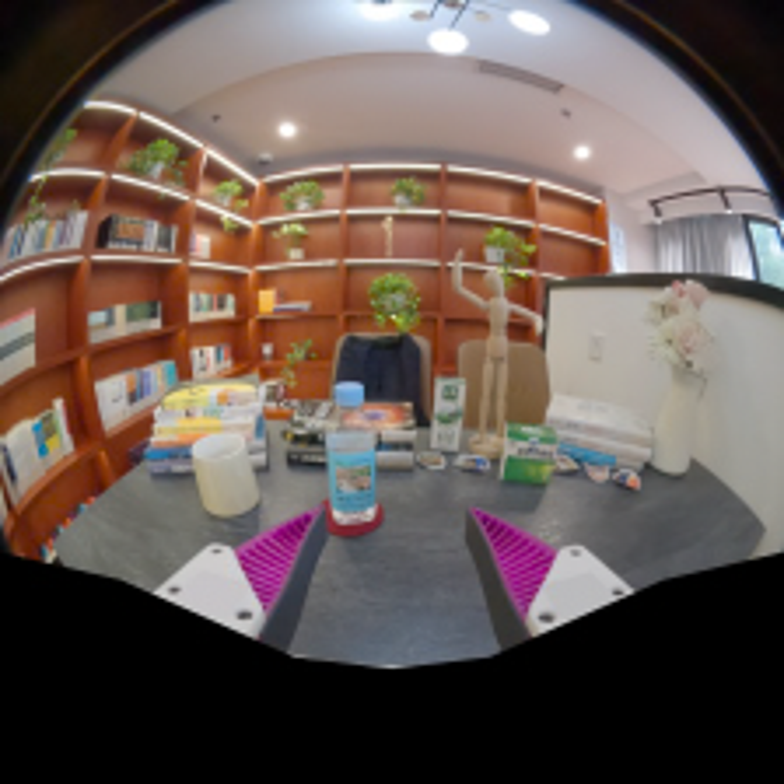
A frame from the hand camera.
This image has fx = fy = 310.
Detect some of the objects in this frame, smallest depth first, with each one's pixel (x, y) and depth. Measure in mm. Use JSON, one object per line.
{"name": "clear plastic bottle", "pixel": [348, 453], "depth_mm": 326}
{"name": "white cup", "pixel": [229, 488], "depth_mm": 332}
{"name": "green white carton", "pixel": [530, 449], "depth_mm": 426}
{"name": "wooden mannequin figure", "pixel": [495, 306], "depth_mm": 481}
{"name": "green white carton", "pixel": [449, 393], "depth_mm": 528}
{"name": "book", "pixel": [565, 411], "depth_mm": 530}
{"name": "chair", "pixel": [526, 365], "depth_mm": 1134}
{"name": "chair", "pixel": [355, 355], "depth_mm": 1158}
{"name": "green potted plant", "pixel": [229, 194], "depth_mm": 1680}
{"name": "green potted plant", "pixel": [299, 194], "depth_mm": 2027}
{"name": "green potted plant", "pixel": [502, 246], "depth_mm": 2076}
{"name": "green potted plant", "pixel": [407, 194], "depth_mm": 2084}
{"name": "green potted plant", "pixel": [292, 232], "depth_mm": 2169}
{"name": "wooden bookshelf", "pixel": [260, 267], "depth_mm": 2286}
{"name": "green potted plant", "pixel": [393, 299], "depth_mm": 2293}
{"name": "green potted plant", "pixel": [299, 351], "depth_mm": 2470}

